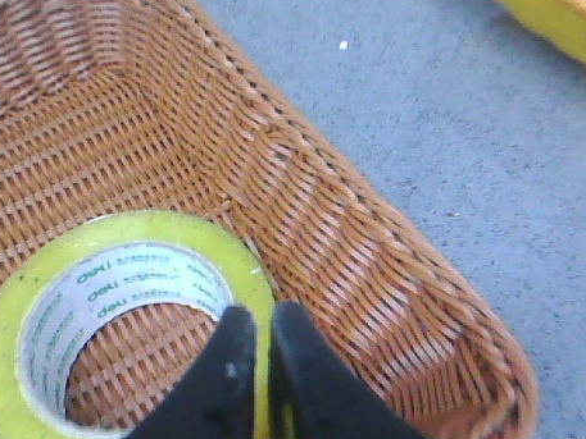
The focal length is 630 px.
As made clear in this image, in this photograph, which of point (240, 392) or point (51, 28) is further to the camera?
point (51, 28)

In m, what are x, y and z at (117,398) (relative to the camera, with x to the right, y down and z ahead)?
(-0.074, 0.076, 0.267)

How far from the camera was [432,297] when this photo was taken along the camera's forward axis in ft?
0.783

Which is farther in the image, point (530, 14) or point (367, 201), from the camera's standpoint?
point (530, 14)

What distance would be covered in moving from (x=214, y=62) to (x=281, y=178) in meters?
0.072

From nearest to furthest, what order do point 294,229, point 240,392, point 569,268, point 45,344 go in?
point 240,392, point 45,344, point 294,229, point 569,268

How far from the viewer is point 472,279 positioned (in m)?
0.310

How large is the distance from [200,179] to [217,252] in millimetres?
97

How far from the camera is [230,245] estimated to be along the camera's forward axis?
24.7 centimetres

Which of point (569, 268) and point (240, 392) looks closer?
point (240, 392)

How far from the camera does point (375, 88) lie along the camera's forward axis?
1.270 ft

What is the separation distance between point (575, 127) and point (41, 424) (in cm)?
31.0

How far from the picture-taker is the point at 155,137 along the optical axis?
0.351 m

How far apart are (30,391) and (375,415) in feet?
0.570

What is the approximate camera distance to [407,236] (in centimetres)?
24.5

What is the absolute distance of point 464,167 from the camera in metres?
0.350

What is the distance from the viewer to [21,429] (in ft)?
0.677

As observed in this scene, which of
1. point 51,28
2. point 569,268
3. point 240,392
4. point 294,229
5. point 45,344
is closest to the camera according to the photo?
point 240,392

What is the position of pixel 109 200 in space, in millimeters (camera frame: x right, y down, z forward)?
(-95, -10, 324)

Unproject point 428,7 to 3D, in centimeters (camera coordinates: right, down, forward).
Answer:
(9.1, -14.4, 43.0)

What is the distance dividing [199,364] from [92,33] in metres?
0.330

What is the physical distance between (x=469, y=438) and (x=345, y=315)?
0.269 ft

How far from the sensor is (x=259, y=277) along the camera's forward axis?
9.37 inches
